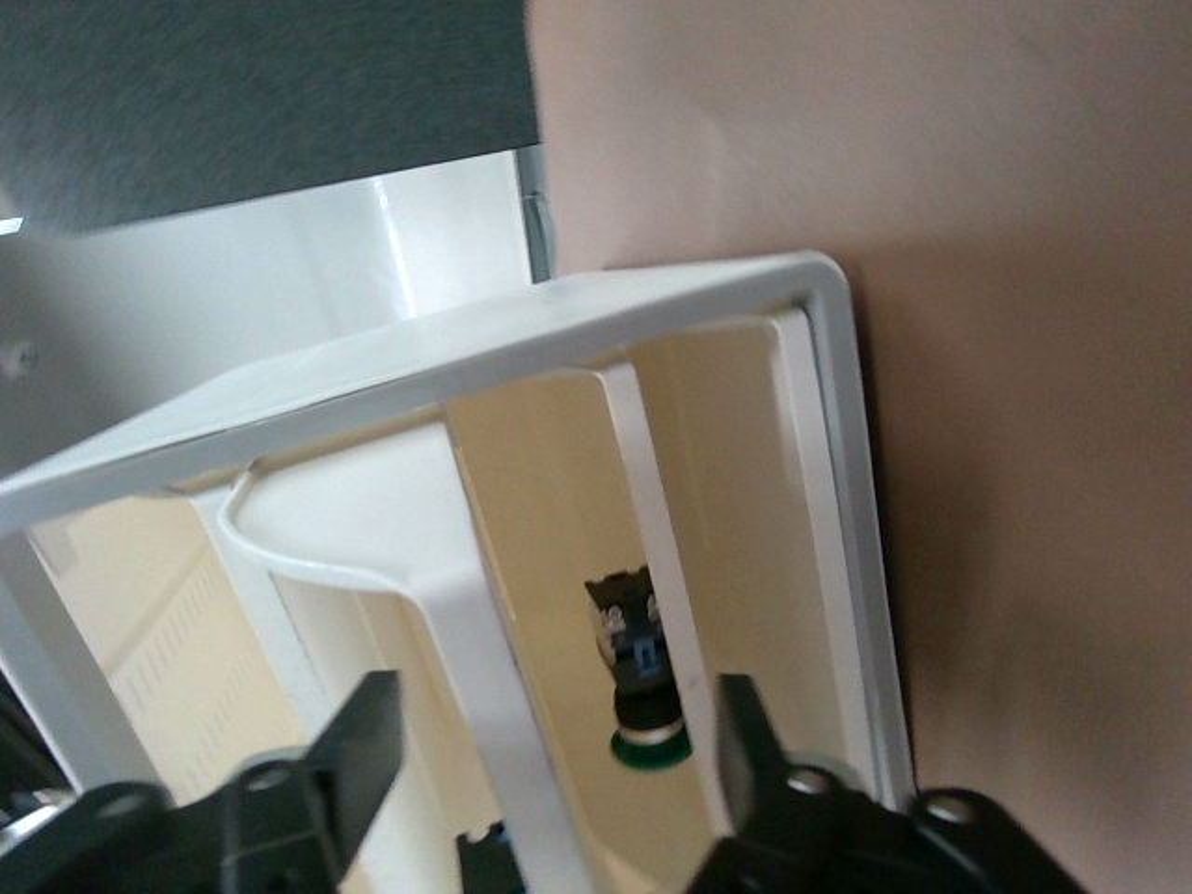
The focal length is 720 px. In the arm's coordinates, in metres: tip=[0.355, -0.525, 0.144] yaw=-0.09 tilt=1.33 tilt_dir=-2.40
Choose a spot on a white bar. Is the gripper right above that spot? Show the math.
White bar: pixel (487, 632)
Where the gripper would land: (1074, 528)
Offset right in the image: about -0.027 m
Offset up in the image: about 0.003 m
Image right, in the arm's axes = (cos(yaw), sin(yaw)) = (cos(-0.09), sin(-0.09)) = (0.996, -0.090)
Image up, in the arm's axes = (-sin(yaw), cos(yaw)) = (0.090, 0.996)
Move = offset right * image right + offset up * image up = -0.027 * (0.996, -0.090) + 0.003 * (0.090, 0.996) = (-0.027, 0.005) m
Goal = tip + move = (0.355, -0.525) + (-0.027, 0.005) = (0.328, -0.520) m
Distance to move = sqrt((-0.027)^2 + 0.005^2) = 0.027 m
Lined up (within 0.02 m)? 0.027 >= 0.02, so no
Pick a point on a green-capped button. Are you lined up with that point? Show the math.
Green-capped button: pixel (645, 701)
Where the gripper would land: (1074, 528)
Offset right in the image: about -0.040 m
Offset up in the image: about -0.126 m
Image right, in the arm's axes = (cos(yaw), sin(yaw)) = (cos(-0.09), sin(-0.09)) = (0.996, -0.090)
Image up, in the arm's axes = (-sin(yaw), cos(yaw)) = (0.090, 0.996)
Move = offset right * image right + offset up * image up = -0.040 * (0.996, -0.090) + (-0.126) * (0.090, 0.996) = (-0.051, -0.122) m
Goal = tip + move = (0.355, -0.525) + (-0.051, -0.122) = (0.304, -0.647) m
Distance to move = sqrt((-0.051)^2 + (-0.122)^2) = 0.132 m
Lined up (within 0.02 m)? 0.132 >= 0.02, so no
